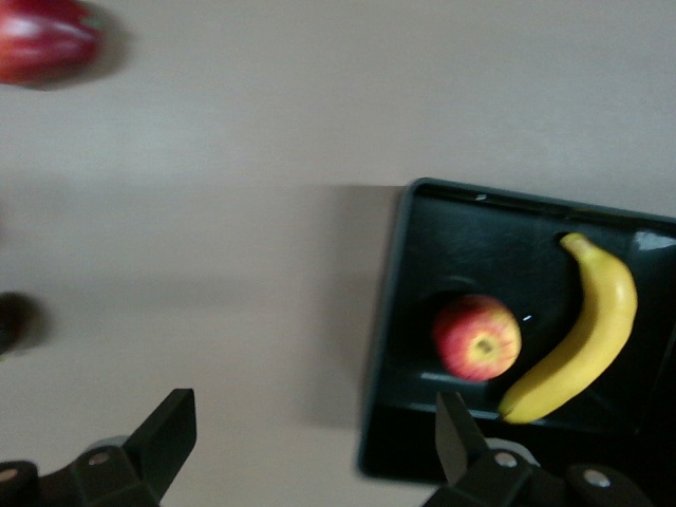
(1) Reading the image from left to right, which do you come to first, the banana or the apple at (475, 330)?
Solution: the apple
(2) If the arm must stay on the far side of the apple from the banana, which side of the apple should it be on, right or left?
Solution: left
